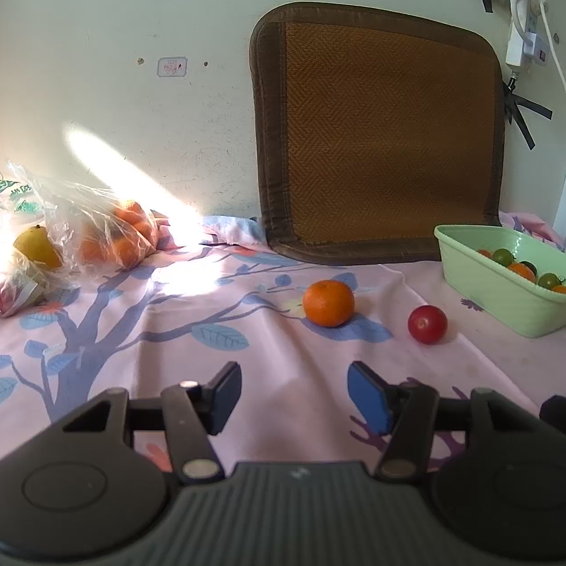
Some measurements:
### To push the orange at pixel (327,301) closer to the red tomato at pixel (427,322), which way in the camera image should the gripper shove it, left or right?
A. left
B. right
B

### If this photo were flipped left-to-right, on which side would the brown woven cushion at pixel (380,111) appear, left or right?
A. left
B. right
A

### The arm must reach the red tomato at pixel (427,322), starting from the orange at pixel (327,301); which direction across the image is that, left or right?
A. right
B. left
A

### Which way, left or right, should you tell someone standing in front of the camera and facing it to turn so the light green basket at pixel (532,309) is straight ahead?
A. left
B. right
A

